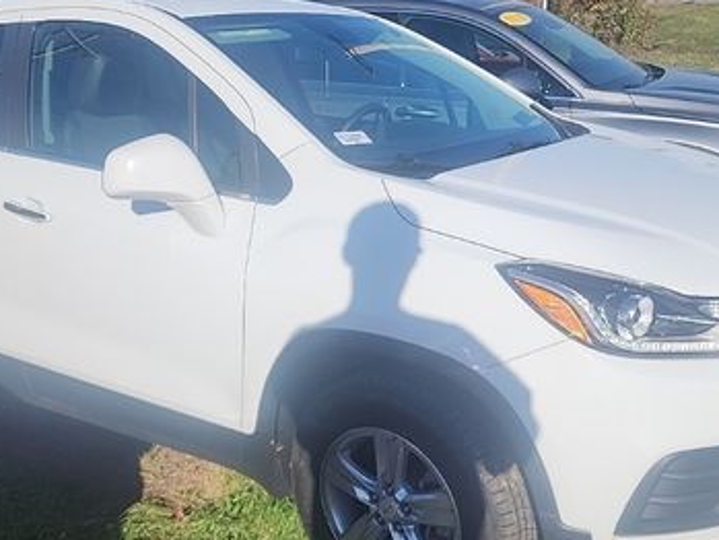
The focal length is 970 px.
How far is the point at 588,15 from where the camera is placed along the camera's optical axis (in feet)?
62.4

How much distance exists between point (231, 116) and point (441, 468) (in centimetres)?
127

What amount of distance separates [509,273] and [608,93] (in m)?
4.31

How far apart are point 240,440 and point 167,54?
4.23 feet

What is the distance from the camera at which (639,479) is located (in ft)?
7.85

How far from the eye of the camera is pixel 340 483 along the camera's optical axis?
2.91m

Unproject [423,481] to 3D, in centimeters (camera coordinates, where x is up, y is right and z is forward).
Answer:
(-61, 18, 276)

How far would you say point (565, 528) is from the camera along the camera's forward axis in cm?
249

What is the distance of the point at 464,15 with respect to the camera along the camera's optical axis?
22.4 feet

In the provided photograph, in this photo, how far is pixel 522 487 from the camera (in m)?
2.54

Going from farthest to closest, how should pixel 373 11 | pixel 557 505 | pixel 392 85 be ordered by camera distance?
pixel 373 11 → pixel 392 85 → pixel 557 505

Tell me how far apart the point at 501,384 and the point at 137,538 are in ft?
5.36

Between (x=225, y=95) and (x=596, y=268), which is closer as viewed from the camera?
(x=596, y=268)

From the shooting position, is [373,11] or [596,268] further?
[373,11]

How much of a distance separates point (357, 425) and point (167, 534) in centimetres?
109

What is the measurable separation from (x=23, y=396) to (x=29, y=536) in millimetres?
523

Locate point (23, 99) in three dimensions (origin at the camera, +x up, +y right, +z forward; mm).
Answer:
(610, -1212, 3545)

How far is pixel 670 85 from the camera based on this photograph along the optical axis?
22.6 ft

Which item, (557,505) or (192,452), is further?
(192,452)

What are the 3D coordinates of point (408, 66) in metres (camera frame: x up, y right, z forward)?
(0.79, 0.19, 3.88)

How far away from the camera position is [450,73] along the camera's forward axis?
13.2ft

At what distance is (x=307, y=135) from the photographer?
2984mm

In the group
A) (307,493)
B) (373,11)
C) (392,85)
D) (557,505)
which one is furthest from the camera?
(373,11)
